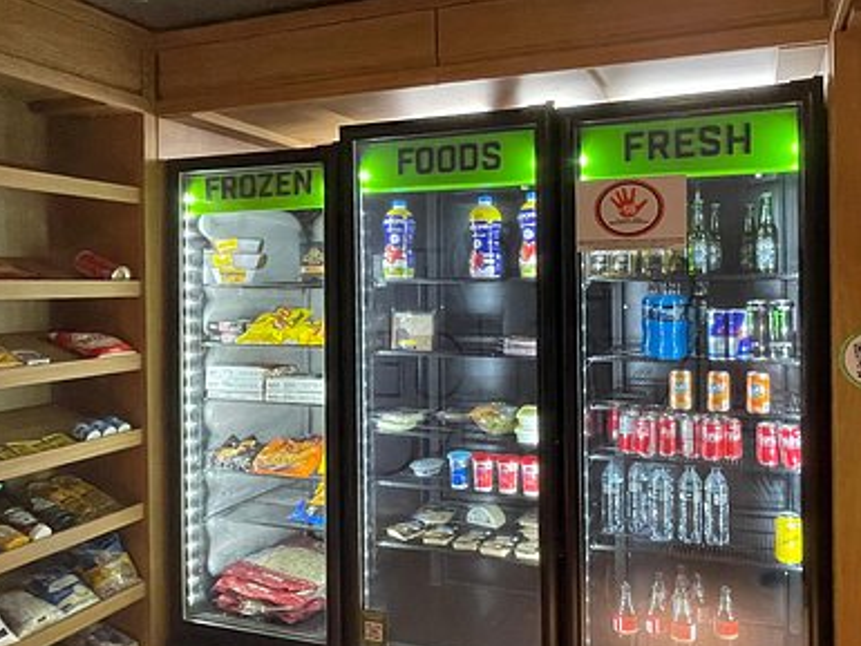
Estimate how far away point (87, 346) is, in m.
2.240
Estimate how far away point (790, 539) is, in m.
1.950
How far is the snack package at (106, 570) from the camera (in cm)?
227.7
